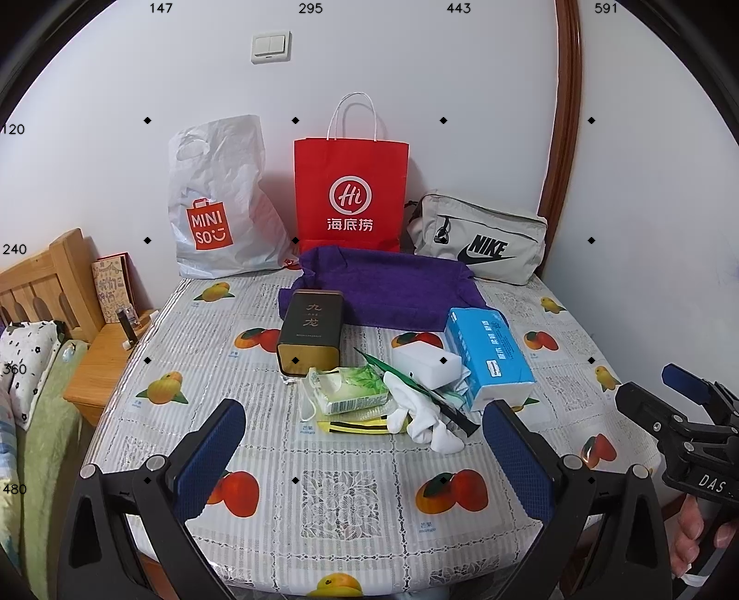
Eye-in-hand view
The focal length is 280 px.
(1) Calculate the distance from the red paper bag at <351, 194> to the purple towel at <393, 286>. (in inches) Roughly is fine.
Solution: 8 in
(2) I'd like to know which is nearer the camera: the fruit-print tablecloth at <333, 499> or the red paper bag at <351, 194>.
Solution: the fruit-print tablecloth
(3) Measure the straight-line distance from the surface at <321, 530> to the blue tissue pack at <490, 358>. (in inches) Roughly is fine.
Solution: 11 in
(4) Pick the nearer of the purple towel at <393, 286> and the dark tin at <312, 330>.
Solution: the dark tin
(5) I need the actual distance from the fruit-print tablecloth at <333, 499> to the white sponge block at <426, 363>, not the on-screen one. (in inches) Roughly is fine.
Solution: 7 in
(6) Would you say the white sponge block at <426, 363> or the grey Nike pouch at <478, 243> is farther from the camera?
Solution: the grey Nike pouch
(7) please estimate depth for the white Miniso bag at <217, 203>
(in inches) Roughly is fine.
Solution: 17 in
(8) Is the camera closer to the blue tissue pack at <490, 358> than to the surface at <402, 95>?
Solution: yep
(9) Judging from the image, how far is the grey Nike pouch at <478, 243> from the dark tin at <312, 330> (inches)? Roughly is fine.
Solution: 17 in
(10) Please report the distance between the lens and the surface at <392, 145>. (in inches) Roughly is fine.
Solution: 19 in
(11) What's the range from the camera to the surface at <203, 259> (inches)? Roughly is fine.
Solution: 20 in
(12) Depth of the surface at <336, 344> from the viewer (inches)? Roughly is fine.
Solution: 14 in
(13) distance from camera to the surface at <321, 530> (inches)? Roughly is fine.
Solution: 9 in
